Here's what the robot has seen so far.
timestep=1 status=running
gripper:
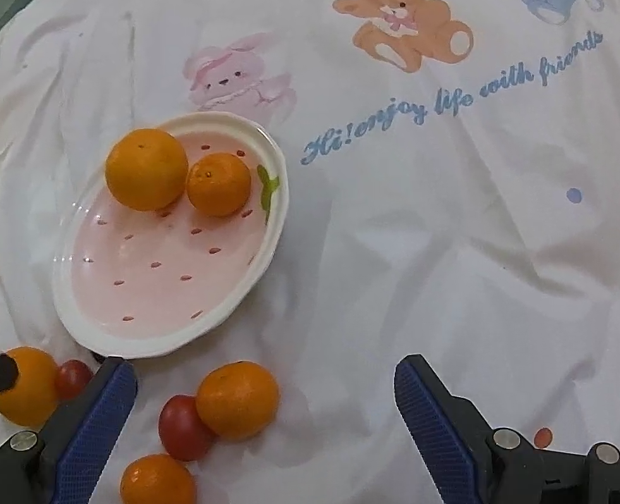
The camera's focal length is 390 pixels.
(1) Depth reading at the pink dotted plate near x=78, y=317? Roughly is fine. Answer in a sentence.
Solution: The distance from the camera to the pink dotted plate near x=78, y=317 is 0.24 m.
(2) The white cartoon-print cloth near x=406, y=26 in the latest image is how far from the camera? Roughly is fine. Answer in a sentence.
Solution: The white cartoon-print cloth near x=406, y=26 in the latest image sits 0.28 m from the camera.
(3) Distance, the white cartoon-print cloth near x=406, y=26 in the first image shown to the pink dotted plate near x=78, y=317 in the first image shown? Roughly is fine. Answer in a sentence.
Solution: The 3D distance between the white cartoon-print cloth near x=406, y=26 in the first image shown and the pink dotted plate near x=78, y=317 in the first image shown comes to 0.34 m.
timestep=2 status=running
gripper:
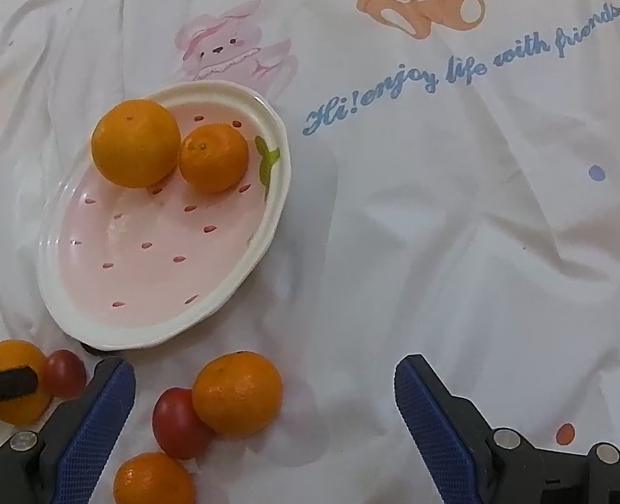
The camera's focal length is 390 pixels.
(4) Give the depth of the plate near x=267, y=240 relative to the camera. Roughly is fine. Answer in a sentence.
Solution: From where the picture was taken, the plate near x=267, y=240 is about 0.19 m away.
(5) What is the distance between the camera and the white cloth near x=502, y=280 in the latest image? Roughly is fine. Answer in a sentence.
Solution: The depth of the white cloth near x=502, y=280 in the latest image is 0.17 m.
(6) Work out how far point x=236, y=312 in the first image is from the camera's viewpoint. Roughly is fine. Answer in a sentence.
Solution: The distance between the lens and point x=236, y=312 in the first image is 0.23 m.
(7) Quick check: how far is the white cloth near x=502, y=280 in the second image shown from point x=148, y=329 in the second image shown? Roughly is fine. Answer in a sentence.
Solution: Between the white cloth near x=502, y=280 in the second image shown and point x=148, y=329 in the second image shown, the distance is 0.18 m.
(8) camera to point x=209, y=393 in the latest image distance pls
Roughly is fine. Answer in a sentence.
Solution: As far as I can tell, point x=209, y=393 in the latest image is 0.17 m from the camera.
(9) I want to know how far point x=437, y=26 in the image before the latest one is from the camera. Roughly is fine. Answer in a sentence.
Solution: From the lens, point x=437, y=26 in the image before the latest one is about 0.27 m away.
